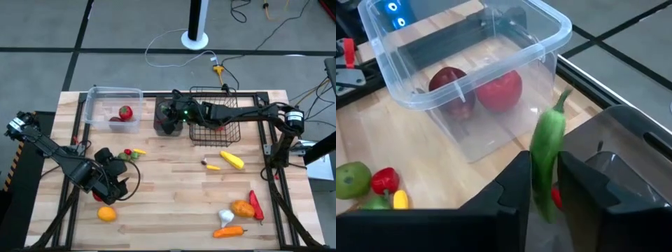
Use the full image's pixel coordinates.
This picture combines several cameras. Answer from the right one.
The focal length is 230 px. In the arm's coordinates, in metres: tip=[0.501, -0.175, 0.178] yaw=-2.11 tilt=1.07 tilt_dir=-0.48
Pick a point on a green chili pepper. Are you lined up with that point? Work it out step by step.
Green chili pepper: at (548, 151)
Going straight down, the gripper lands at: (549, 163)
Offset right in the image ≈ 0.000 m
Offset up in the image ≈ 0.004 m
Image right, in the arm's axes = (cos(yaw), sin(yaw)) = (cos(-2.11), sin(-2.11)) = (-0.513, -0.858)
Image up, in the arm's axes = (-sin(yaw), cos(yaw)) = (0.858, -0.513)
Move = offset right × image right + offset up × image up = 0.000 × (-0.513, -0.858) + 0.004 × (0.858, -0.513) = (0.003, -0.002) m
Target = tip + move = (0.501, -0.175) + (0.003, -0.002) = (0.504, -0.177) m
Length of the move = √(0.003² + (-0.002)²) = 0.004 m
Lined up (within 0.02 m)? 0.004 < 0.02, so yes
